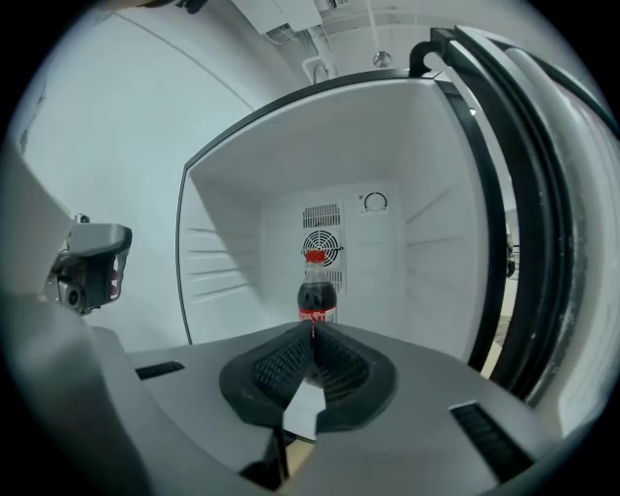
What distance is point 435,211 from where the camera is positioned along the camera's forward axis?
11.8 centimetres

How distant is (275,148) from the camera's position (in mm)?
185

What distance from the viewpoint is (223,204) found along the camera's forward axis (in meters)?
0.280

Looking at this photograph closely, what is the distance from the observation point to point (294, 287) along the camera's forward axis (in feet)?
1.163

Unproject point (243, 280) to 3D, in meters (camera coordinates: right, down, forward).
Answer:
(-0.163, 0.078, 0.330)

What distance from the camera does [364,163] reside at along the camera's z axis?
0.219 metres

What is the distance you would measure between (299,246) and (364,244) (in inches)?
5.84

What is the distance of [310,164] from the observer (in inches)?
9.01

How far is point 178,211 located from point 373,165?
0.351 m

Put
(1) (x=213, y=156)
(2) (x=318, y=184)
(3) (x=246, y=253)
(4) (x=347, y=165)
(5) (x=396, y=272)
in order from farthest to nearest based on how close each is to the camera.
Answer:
(3) (x=246, y=253) → (2) (x=318, y=184) → (5) (x=396, y=272) → (4) (x=347, y=165) → (1) (x=213, y=156)

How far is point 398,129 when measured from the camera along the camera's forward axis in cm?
13.4

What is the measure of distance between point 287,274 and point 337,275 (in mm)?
127

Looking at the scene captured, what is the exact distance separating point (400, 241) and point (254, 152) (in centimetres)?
30.0

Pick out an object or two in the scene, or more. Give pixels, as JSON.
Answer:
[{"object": "bottle", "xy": [317, 291]}]

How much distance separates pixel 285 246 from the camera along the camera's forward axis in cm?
36.1

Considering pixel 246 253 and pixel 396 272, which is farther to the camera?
pixel 246 253

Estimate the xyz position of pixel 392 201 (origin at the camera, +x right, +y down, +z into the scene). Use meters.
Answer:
(0.164, -0.095, 0.265)

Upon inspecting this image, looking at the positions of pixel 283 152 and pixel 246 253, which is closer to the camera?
pixel 283 152
